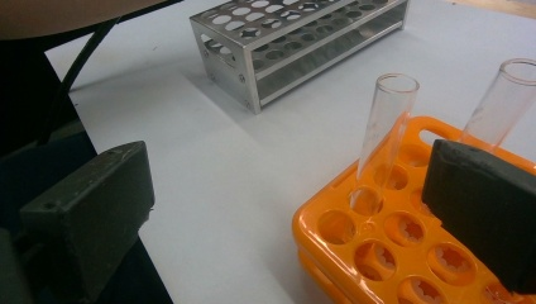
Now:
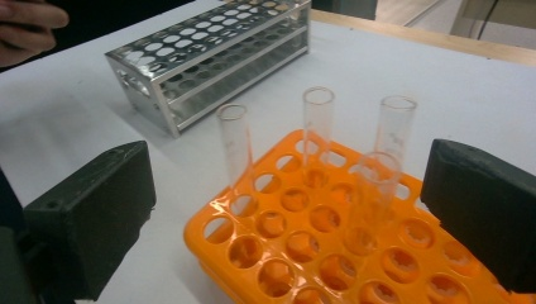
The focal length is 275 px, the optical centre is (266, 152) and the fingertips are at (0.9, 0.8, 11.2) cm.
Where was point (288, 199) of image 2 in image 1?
[416, 199]
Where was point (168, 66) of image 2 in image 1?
[260, 32]
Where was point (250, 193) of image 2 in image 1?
[372, 184]
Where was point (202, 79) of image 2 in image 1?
[292, 50]
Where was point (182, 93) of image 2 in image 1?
[270, 64]
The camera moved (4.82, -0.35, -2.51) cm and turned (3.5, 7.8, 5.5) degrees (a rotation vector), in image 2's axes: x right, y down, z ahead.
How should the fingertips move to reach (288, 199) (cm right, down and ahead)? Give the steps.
Match in image 1: (416, 199)
Lens distortion: small
Corrected for the turn = (416, 199) rotated by (-3.5, -7.8, -5.5) degrees = (376, 201)
Disparity in x = 376 − 288 = 88 px
Pixels from centre = 376 − 266 = 110 px
Depth = (focal length × move right − pixels from centre × move ahead) / disparity = (275 × 4.82 − 110 × (-2.51)) / 88 = (1325.5 − (-276.1)) / 88 = 1601.6 / 88 = 18.2 cm
Right of the camera = (x − centre x) × depth / focal length = (288 − 266) × 18.2 / 275 = 1.5 cm
Down from the camera = (y − centre y) × depth / focal length = (199 − 152) × 18.2 / 275 = 3.1 cm
From the fingertips = (right, down, depth) − fingertips = (1.5, 3.1, 18.2) − (0.9, 0.8, 11.2) = (0.6, 2.3, 7.0) cm
Would the fingertips close on that exact spot? no
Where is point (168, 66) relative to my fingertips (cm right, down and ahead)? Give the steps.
Match in image 1: (260, 32)
Lens distortion: small
Corrected for the turn = (260, 32) rotated by (-3.5, -7.8, -5.5) degrees = (212, 53)
Disparity in x = 212 − 168 = 44 px
Pixels from centre = 212 − 266 = -54 px
Depth = (focal length × move right − pixels from centre × move ahead) / disparity = (275 × 4.82 − (-54) × (-2.51)) / 44 = (1325.5 − 135.54) / 44 = 1189.96 / 44 = 27.0 cm
Right of the camera = (x − centre x) × depth / focal length = (168 − 266) × 27.0 / 275 = -9.6 cm
Down from the camera = (y − centre y) × depth / focal length = (66 − 152) × 27.0 / 275 = -8.4 cm
From the fingertips = (right, down, depth) − fingertips = (-9.6, -8.4, 27.0) − (0.9, 0.8, 11.2) = (-10.5, -9.2, 15.8) cm
Would the fingertips close on that exact spot? no
